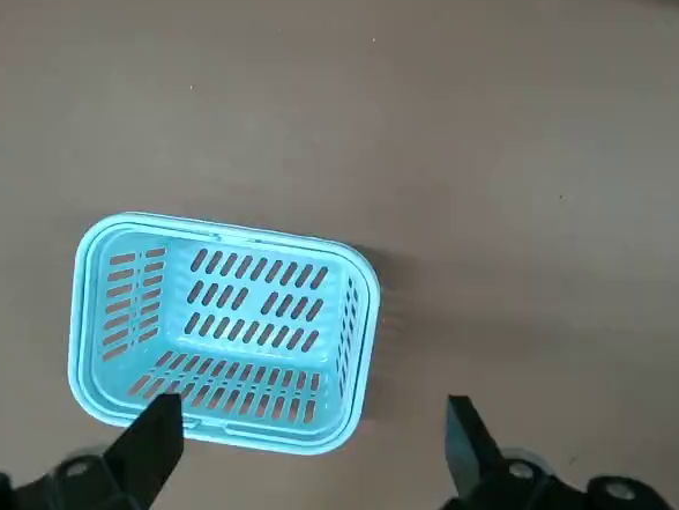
Work out how far point <624, 37> is from point <492, 29>. Use centimeters. Answer in JSON. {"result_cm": 17.6}
Depth reading at point <96, 379>? Use centimeters. Answer in JSON. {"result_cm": 50.1}
What depth does the camera see point <653, 198> at? Use centimeters. Answer in JSON. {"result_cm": 61.8}
